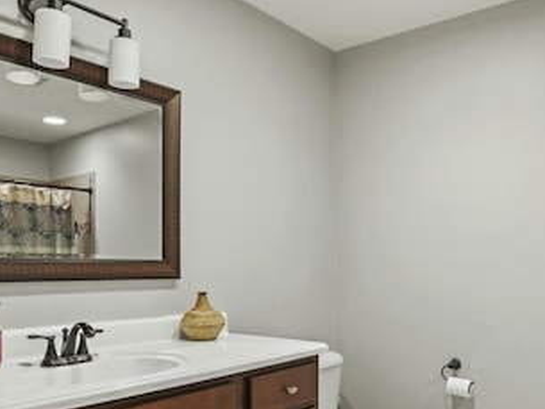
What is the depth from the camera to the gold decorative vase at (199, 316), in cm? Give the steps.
Edges: (202, 291), (202, 341)
Real size across the view: about 20.0 cm
Apparent size = 341 - 291 = 50 px
Focal length: about 540 px
Distance from the camera = focal length * real size / apparent size = 540 * 20.0 / 50 = 216.0 cm
